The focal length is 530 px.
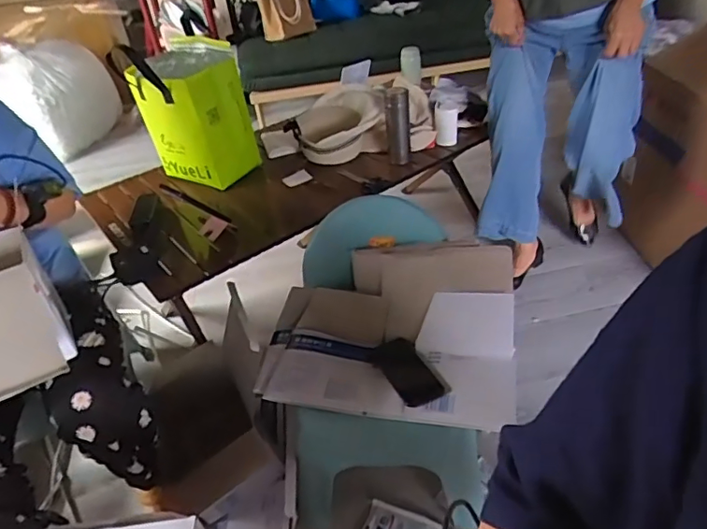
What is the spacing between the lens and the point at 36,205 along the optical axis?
1013 millimetres

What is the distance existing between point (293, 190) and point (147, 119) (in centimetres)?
41.6

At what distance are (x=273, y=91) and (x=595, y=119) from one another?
1863 millimetres

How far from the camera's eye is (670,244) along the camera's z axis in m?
1.591

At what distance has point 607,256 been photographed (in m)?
1.763

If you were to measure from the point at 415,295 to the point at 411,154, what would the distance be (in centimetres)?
56.3

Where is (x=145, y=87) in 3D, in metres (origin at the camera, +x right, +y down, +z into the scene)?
(-0.506, -0.432, 1.313)

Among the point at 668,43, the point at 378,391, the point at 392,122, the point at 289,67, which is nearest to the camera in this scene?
the point at 378,391

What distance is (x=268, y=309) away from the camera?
5.849ft

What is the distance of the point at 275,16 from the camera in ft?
8.831

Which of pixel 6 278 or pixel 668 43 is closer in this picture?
pixel 6 278

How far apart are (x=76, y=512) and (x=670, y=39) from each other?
204.8 centimetres

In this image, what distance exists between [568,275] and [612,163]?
0.403m

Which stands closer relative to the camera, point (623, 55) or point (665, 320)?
point (665, 320)

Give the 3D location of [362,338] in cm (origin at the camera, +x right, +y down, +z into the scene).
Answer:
(1.9, 15.2, 109.6)

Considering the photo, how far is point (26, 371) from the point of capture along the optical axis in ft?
2.389

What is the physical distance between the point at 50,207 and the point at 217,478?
644 millimetres

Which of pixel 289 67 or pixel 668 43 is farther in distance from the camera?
pixel 289 67

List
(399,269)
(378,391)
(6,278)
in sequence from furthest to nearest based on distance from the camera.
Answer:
(399,269), (378,391), (6,278)

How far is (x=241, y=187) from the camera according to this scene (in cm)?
145.4

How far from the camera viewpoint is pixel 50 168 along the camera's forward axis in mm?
1110

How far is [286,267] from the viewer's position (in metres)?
1.898

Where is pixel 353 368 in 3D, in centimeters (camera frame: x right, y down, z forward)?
(0.0, 20.3, 104.1)
